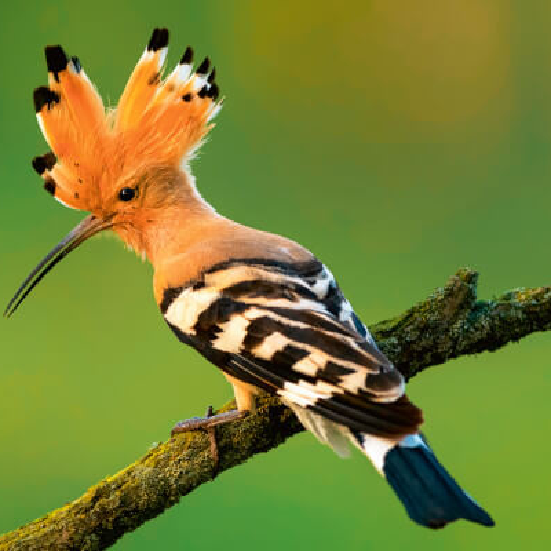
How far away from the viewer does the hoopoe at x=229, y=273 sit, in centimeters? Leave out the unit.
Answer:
50.6
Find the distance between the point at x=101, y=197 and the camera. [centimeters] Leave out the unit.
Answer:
56.5
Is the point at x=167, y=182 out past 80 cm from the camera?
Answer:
nope
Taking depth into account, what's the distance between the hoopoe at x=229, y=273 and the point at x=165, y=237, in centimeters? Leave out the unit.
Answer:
5.6
